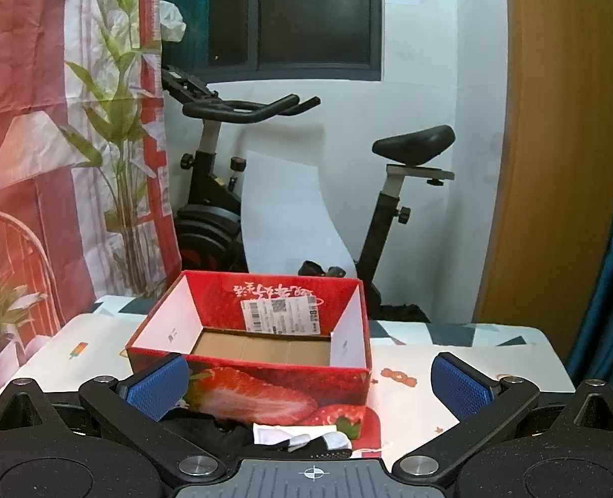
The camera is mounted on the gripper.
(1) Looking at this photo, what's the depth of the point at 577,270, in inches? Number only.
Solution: 29.5
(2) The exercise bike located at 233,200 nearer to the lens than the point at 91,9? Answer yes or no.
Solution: no
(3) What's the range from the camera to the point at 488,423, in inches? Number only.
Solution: 2.6
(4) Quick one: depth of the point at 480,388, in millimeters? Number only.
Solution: 92
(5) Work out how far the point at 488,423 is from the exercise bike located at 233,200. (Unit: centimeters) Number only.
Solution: 116.6
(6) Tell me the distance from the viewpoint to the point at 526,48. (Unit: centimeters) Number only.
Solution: 60.4
